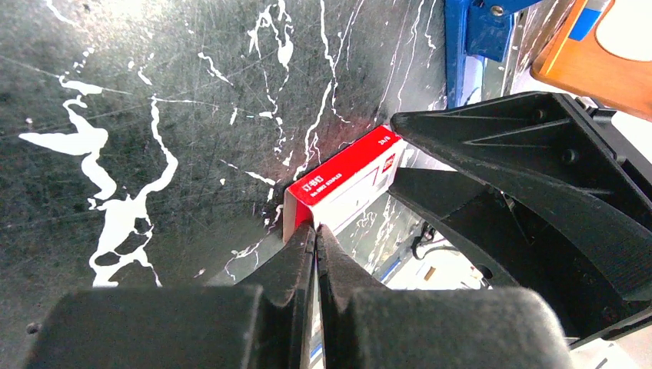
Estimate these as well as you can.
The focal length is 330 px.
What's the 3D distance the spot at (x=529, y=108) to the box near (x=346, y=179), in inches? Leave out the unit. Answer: 4
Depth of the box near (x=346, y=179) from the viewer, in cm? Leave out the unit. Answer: 14
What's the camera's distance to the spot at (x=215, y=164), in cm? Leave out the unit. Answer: 10
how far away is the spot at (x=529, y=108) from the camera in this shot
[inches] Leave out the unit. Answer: 7
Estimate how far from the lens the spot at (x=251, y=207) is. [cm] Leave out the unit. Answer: 12
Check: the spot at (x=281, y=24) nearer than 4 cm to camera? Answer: No.
